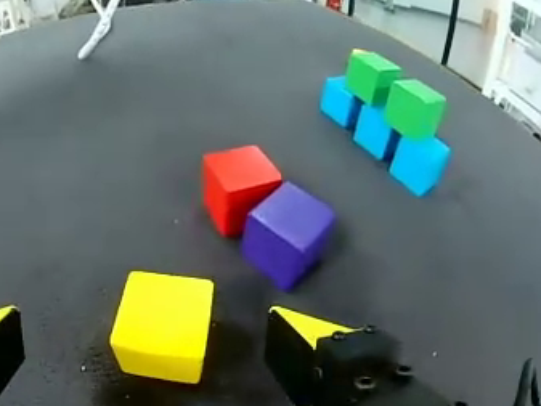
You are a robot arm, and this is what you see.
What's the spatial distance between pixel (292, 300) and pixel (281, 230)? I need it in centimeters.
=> About 3.5 cm
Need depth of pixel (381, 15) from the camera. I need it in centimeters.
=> About 406.3 cm
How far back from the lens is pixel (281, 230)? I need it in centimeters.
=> About 13.6 cm
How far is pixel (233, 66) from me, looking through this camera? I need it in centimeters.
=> About 33.1 cm
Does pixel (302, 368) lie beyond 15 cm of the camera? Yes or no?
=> No
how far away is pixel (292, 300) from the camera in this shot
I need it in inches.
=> About 5.9 in
